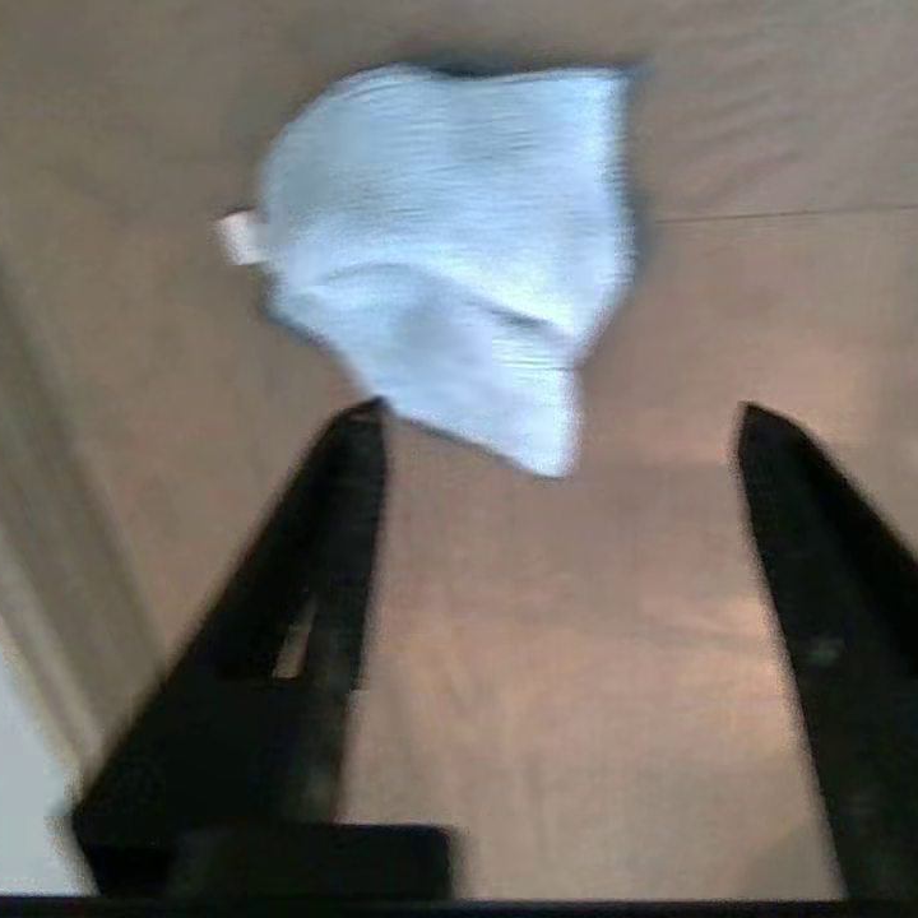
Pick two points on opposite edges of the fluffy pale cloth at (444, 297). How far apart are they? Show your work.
Real size: about 12.2 cm
Endpoints: (443, 431), (448, 77)
Size in the image = sqrt((448 - 443)^2 + (431 - 77)^2) = 354 px
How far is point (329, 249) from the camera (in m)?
0.236
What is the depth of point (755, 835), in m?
0.463
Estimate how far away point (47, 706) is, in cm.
36.7
